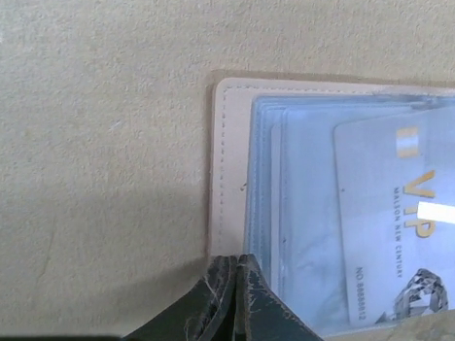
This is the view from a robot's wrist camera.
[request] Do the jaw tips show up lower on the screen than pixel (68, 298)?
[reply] No.
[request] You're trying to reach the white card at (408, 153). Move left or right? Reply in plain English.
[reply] right
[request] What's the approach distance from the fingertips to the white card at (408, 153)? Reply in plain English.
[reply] I'd say 4.1 cm.
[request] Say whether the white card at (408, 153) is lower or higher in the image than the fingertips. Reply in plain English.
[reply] In the image, the white card at (408, 153) appears higher than the fingertips.
